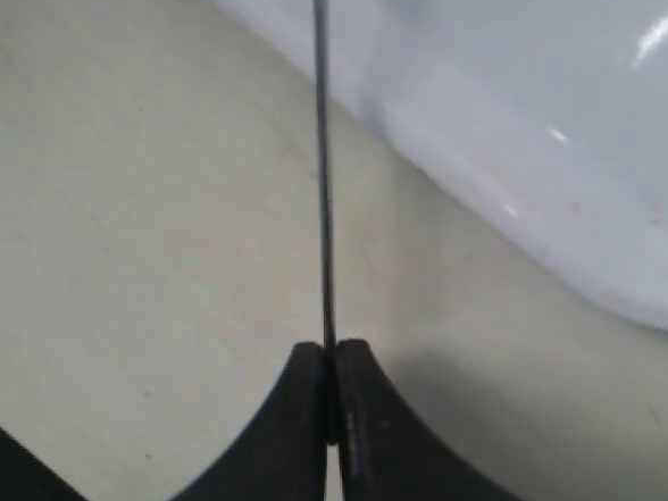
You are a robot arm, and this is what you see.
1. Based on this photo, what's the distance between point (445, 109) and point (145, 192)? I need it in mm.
79
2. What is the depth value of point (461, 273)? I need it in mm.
128
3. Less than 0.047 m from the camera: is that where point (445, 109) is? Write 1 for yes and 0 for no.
0
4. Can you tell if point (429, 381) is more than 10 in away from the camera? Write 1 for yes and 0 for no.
0
